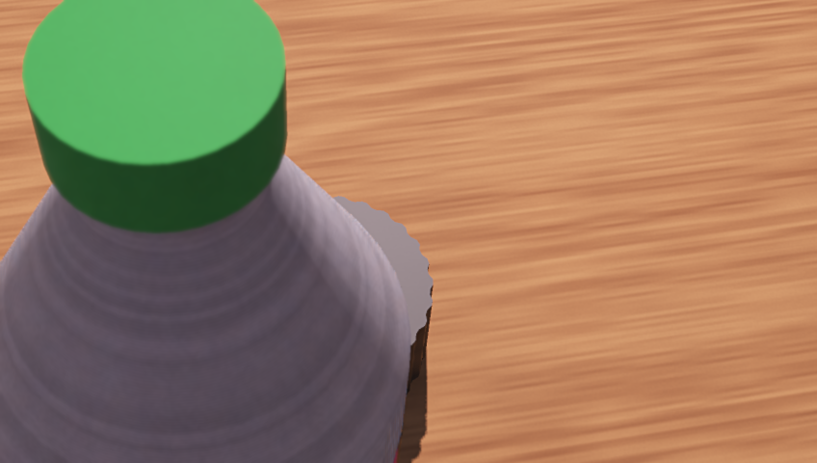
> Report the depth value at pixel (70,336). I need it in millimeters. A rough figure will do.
Somewhere near 175 mm.
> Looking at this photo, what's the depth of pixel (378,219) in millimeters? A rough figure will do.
Looks like 360 mm.
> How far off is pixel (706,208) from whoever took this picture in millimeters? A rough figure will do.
It's roughly 401 mm from the lens.
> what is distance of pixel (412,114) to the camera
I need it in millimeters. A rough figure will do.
416 mm or so.
